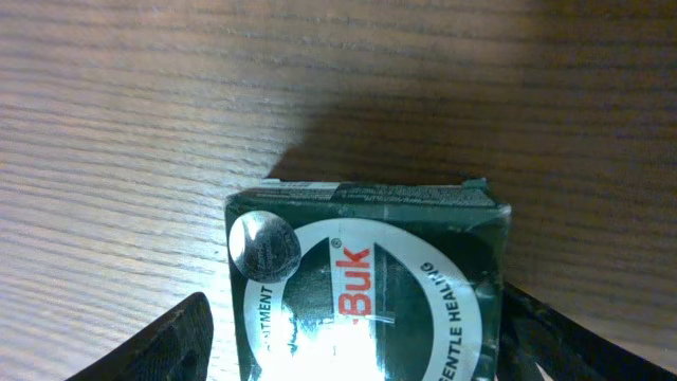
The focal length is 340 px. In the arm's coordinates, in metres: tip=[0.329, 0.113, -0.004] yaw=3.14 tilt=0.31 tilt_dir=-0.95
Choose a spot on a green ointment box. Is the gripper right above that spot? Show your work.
Green ointment box: pixel (379, 311)
Going straight down, the gripper lands at: (334, 314)
Error right in the picture ≈ 0.013 m
Error up in the picture ≈ 0.011 m
Picture right, in the arm's axes = (cos(yaw), sin(yaw)) = (cos(3.14), sin(3.14)) = (-1.000, 0.002)
Picture up, in the arm's axes = (-sin(yaw), cos(yaw)) = (-0.002, -1.000)
Move = error right * picture right + error up * picture up = 0.013 * (-1.000, 0.002) + 0.011 * (-0.002, -1.000) = (-0.013, -0.011) m
New position = tip + move = (0.329, 0.113) + (-0.013, -0.011) = (0.316, 0.102) m
Distance to move = sqrt((-0.013)^2 + (-0.011)^2) = 0.017 m
Lined up (within 0.02 m)? 0.017 < 0.02, so yes
